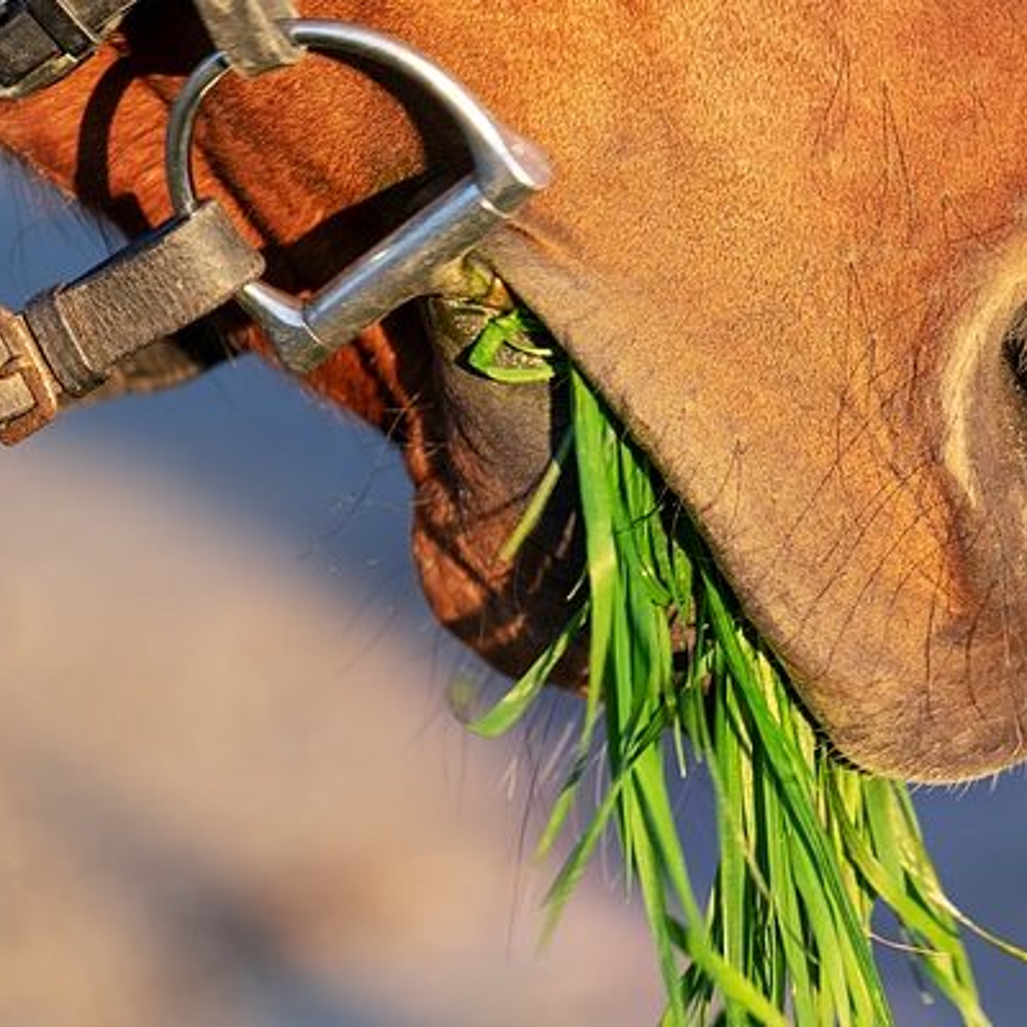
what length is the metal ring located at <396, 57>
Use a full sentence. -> At full length, the metal ring located at <396, 57> measures close to 0.076m.
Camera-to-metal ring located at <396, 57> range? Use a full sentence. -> Looking through the camera, the metal ring located at <396, 57> is about 0.672m away.
